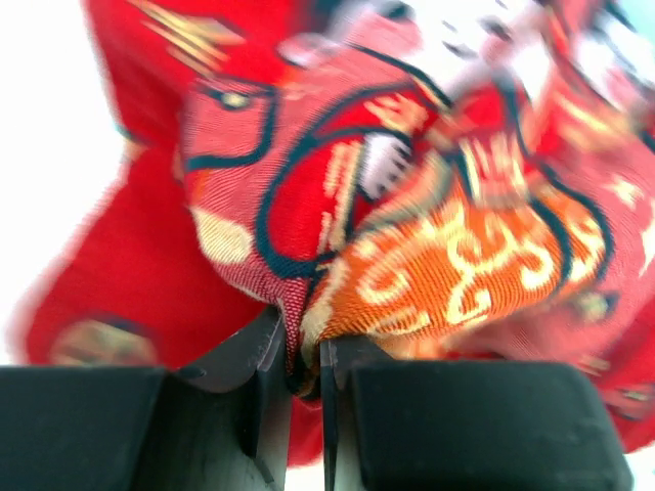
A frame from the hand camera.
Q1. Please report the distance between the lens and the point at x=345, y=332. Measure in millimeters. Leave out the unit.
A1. 98

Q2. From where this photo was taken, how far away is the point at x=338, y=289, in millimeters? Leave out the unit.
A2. 99

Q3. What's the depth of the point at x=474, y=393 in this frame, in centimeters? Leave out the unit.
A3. 3.2

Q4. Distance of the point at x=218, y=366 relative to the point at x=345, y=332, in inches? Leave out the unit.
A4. 1.3

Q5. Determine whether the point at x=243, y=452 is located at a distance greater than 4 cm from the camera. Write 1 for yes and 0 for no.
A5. 1

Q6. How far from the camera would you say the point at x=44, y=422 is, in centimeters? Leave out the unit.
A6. 3.1

